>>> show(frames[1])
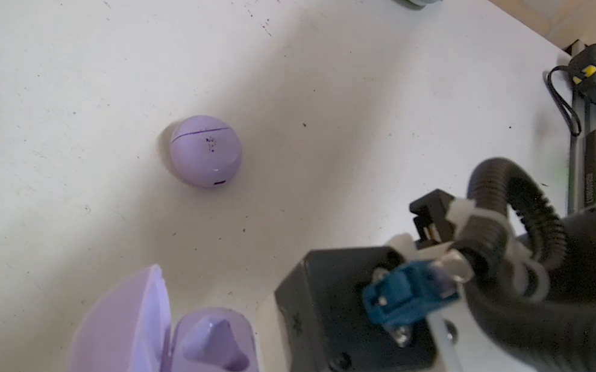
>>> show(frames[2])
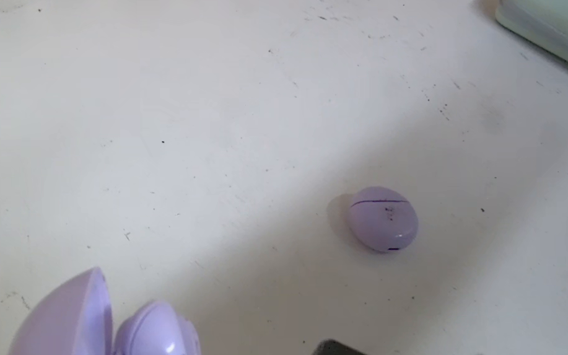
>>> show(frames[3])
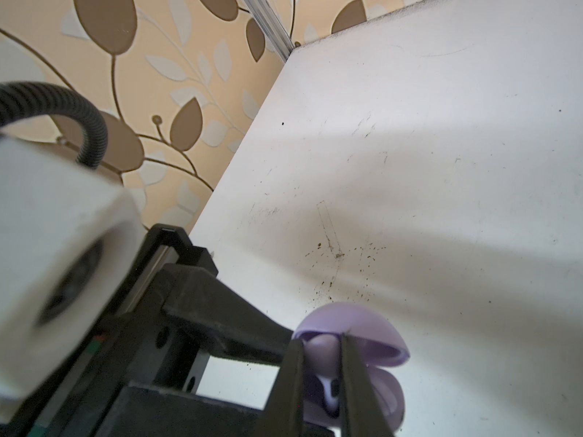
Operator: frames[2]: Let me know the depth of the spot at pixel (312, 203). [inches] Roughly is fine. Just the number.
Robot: 14
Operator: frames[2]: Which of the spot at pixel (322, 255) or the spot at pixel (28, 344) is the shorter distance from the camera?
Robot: spot at pixel (28, 344)
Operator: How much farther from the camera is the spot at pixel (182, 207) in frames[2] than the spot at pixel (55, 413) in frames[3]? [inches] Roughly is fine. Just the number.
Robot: 9
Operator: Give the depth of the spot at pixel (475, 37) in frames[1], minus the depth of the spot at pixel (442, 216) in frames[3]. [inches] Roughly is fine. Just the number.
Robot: 13
